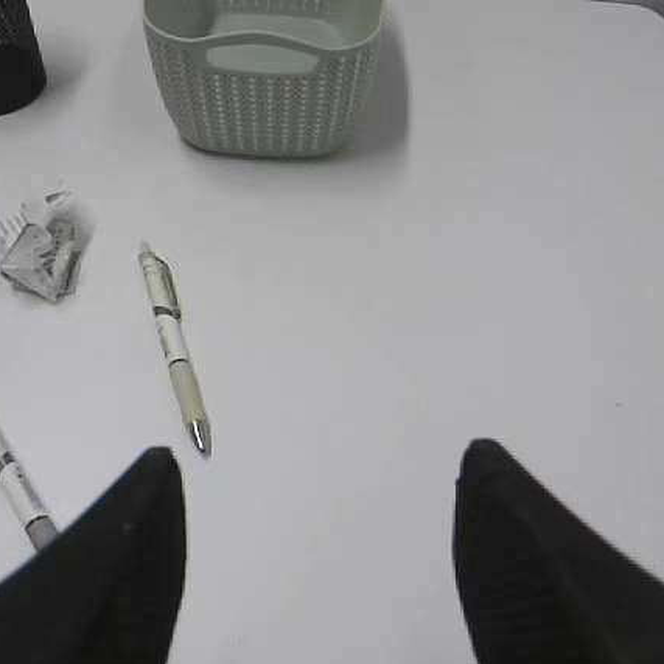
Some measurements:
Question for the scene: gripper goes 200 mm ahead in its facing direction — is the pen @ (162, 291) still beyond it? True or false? true
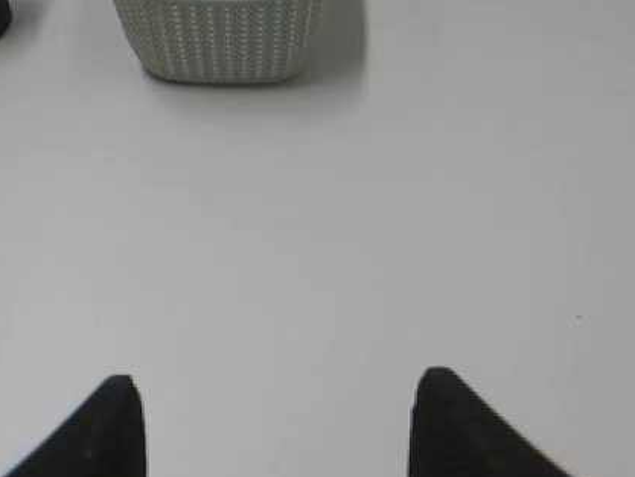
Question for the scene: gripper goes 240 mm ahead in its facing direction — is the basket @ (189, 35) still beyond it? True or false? true
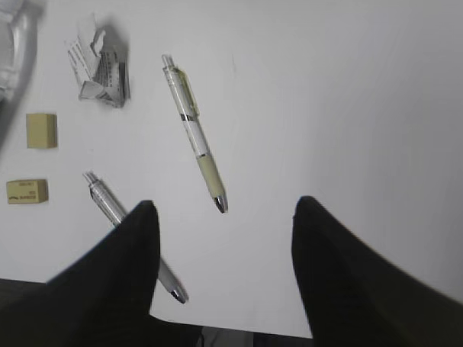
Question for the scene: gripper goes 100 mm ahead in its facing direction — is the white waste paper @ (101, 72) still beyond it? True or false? true
